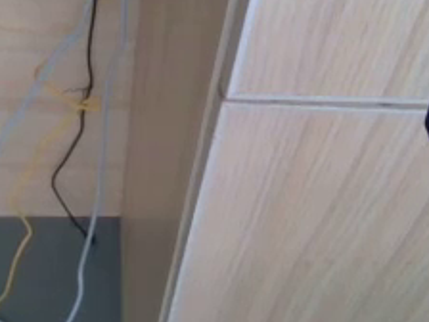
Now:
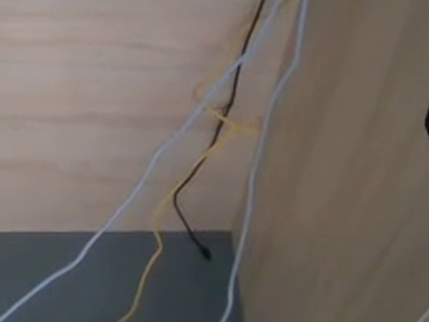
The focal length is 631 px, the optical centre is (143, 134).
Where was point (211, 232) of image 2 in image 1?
[98, 219]
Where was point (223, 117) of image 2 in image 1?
[83, 100]
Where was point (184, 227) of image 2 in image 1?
[64, 212]
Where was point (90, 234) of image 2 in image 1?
out of view
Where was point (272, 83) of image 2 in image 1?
[126, 65]
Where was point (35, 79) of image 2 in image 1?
out of view
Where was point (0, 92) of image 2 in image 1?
out of view
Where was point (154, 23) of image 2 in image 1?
out of view
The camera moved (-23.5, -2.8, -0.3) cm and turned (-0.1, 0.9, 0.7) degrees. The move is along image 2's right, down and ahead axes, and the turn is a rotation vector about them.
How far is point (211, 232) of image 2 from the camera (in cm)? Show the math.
In image 1: (98, 219)
Lens distortion: small
Corrected for the turn = (98, 219) rotated by (0.1, -0.9, -0.7) degrees = (89, 219)
Shift in x = 89 - 211 = -122 px
Pixels from centre = 89 - 143 = -54 px
Depth = (focal length * move right - pixels from centre * move ahead) / shift = (631 * (-23.5) - (-54) * (-0.3)) / (-122) = (-14828.5 - 16.2) / (-122) = -14844.7 / (-122) = 121.7 cm
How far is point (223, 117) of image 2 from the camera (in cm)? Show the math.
In image 1: (83, 100)
Lens distortion: small
Corrected for the turn = (83, 100) rotated by (0.1, -0.9, -0.7) degrees = (73, 100)
Shift in x = 73 - 223 = -150 px
Pixels from centre = 73 - 143 = -70 px
Depth = (focal length * move right - pixels from centre * move ahead) / shift = (631 * (-23.5) - (-70) * (-0.3)) / (-150) = (-14828.5 - 21) / (-150) = -14849.5 / (-150) = 99.0 cm
